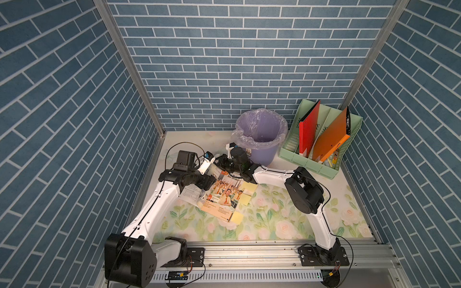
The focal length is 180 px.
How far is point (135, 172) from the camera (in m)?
0.969
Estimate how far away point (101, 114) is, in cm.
71.5
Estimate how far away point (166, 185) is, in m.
0.532
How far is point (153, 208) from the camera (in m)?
0.467
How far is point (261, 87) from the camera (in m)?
1.011
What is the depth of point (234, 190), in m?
0.944
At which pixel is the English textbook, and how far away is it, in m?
(221, 200), 0.901 m
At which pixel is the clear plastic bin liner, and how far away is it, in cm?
(256, 129), 102.3 cm
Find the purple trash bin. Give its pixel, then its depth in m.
(259, 131), 1.041 m
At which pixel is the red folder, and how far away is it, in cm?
(308, 127), 88.8 cm
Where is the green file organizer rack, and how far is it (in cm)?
(317, 137), 114.7 cm
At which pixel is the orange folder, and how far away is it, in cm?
(335, 135), 80.4 cm
